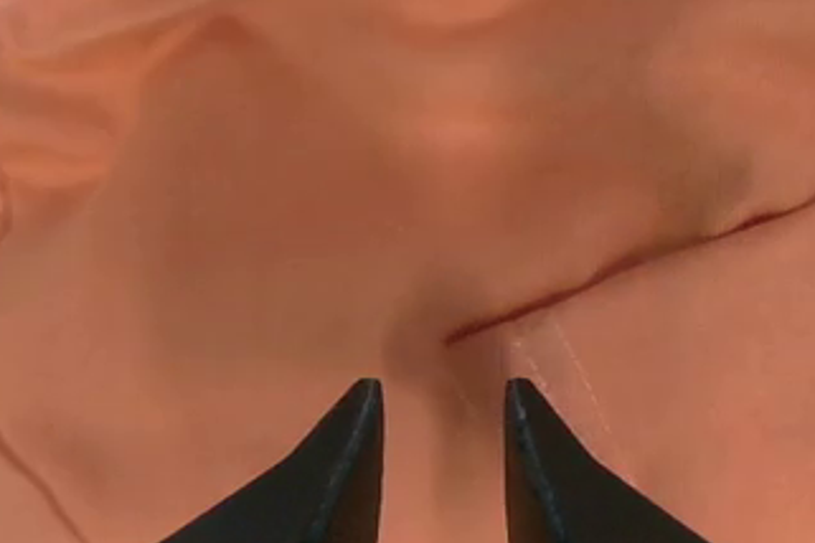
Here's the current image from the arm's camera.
1. Check the distance from my fingertips to the orange cloth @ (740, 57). Give it in cm.
6.6
